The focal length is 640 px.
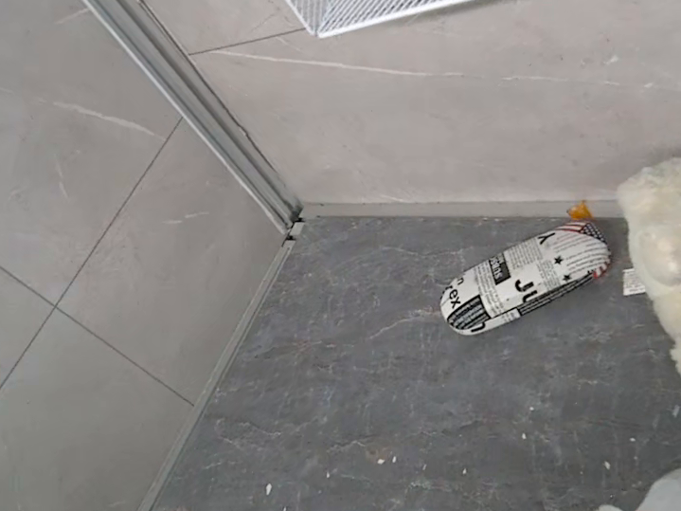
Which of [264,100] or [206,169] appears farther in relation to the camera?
[206,169]

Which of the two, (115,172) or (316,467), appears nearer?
(316,467)

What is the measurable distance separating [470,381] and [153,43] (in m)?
0.497

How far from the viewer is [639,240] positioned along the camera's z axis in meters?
0.421

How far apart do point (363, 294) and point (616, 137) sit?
0.303 m

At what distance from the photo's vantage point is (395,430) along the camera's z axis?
22.97 inches

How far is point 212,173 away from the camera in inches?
33.18

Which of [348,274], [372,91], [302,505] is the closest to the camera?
[302,505]

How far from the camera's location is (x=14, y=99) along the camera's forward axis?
674 mm

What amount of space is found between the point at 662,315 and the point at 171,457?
0.571 meters

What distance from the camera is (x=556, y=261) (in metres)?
0.549

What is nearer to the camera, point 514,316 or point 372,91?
point 514,316

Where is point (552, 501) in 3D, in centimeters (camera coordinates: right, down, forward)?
(16.4, 17.7, 46.4)

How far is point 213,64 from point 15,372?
37.5cm

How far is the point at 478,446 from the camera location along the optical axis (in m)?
0.525

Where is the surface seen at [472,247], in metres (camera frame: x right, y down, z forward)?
(0.140, -0.005, 0.663)

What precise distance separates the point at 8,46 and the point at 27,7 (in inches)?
1.72

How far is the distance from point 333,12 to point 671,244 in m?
0.276

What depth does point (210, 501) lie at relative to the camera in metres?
0.658

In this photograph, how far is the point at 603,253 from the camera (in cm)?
53.7

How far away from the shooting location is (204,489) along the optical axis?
2.211 feet

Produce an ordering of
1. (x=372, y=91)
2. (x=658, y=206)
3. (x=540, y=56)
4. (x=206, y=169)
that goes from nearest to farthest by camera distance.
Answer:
1. (x=658, y=206)
2. (x=540, y=56)
3. (x=372, y=91)
4. (x=206, y=169)

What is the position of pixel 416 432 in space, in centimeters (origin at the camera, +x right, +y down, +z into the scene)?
(7.0, 15.3, 57.0)
